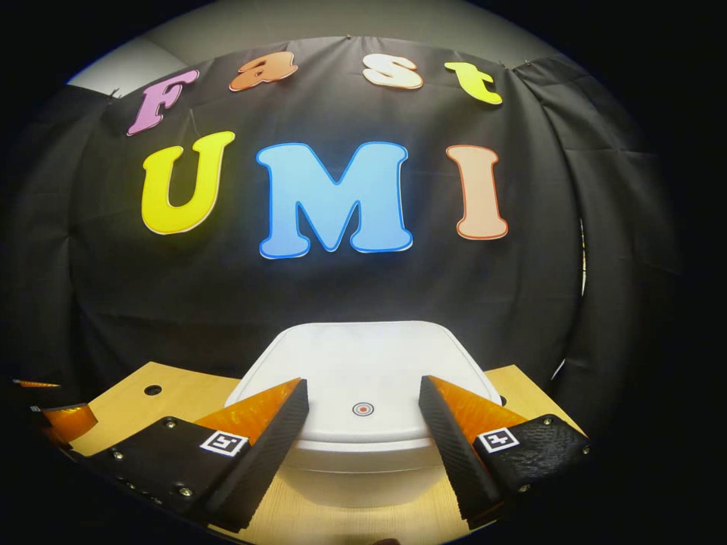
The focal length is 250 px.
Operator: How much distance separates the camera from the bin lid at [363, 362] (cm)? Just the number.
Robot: 19.3
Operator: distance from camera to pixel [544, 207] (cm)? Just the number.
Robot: 56.2
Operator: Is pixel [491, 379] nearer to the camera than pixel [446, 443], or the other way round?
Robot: pixel [446, 443]
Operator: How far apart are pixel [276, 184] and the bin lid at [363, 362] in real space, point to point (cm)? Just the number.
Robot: 47.9
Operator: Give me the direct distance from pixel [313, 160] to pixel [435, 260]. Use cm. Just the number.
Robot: 39.6
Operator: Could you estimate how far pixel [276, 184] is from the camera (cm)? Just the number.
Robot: 49.2
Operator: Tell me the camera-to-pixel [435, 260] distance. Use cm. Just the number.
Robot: 55.8
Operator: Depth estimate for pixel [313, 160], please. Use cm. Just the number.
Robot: 49.7
